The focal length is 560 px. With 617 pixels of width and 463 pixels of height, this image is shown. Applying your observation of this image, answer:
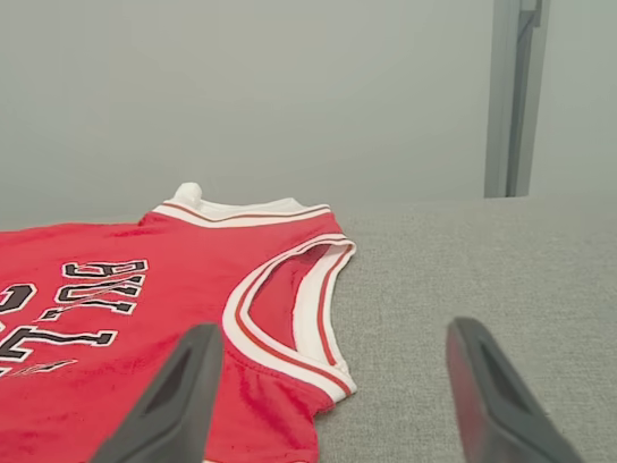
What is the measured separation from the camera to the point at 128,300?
1.164 feet

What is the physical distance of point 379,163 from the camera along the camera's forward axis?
0.770 m

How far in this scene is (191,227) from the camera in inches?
18.13

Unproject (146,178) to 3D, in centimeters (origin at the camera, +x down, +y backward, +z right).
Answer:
(-7.4, -79.2, -22.6)

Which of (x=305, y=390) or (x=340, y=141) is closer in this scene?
(x=305, y=390)

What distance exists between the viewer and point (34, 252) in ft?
1.464

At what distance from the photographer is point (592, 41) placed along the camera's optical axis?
685mm

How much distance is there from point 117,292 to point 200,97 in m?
0.435

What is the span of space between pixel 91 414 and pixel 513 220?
323mm

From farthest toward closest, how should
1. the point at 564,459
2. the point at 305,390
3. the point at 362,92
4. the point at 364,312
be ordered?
the point at 362,92, the point at 364,312, the point at 305,390, the point at 564,459

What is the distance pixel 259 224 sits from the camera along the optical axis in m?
0.453

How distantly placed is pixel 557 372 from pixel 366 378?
0.094 meters

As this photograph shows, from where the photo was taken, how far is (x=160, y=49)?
710 mm

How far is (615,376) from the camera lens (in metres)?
0.266

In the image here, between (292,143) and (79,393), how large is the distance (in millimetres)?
534

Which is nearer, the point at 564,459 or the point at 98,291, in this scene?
the point at 564,459

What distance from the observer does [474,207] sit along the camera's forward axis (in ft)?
1.504

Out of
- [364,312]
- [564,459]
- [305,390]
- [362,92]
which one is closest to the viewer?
[564,459]

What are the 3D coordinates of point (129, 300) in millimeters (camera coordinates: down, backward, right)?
(43, -354, -112)

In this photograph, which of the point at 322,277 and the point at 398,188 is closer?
the point at 322,277

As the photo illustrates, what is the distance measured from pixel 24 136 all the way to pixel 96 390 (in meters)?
0.604

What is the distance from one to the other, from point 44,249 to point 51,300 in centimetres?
9.3

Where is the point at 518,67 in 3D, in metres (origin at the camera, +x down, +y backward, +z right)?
(-0.210, -0.710, 0.269)
